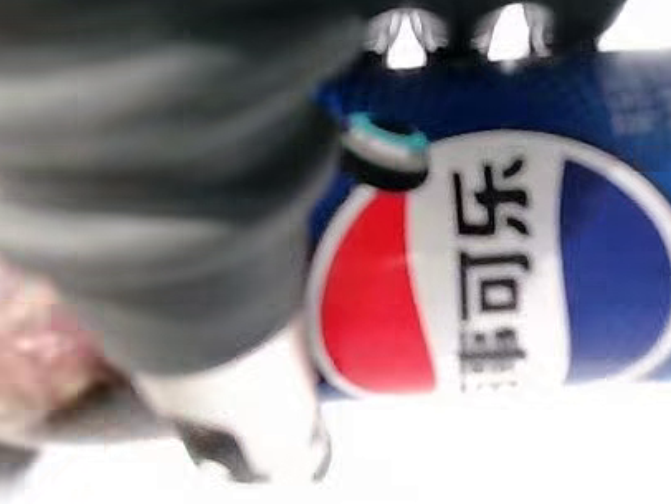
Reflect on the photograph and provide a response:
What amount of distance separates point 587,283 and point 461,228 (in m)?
0.02

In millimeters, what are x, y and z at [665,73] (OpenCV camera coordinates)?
(51, -28, 81)

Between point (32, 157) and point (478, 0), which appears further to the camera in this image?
point (478, 0)

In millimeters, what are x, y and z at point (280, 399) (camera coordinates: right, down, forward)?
(-8, 21, 74)

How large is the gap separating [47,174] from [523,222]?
0.185 ft

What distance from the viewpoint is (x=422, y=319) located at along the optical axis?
0.08 m

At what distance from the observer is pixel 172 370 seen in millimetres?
65

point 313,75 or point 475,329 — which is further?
point 475,329

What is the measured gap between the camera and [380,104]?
3.23 inches

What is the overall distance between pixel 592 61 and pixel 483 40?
18 mm

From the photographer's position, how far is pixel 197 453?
3.10 inches

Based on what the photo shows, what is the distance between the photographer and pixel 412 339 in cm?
7.9

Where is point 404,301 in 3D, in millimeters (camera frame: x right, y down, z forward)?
(10, 7, 75)

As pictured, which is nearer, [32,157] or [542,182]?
[32,157]

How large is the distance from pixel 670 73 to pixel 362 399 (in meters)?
0.07

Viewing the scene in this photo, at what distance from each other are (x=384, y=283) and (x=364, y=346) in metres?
0.01

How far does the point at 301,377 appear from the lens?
77 millimetres

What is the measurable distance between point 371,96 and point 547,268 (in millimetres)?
38

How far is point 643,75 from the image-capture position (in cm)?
8.2

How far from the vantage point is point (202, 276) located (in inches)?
2.28

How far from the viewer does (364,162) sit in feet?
0.24
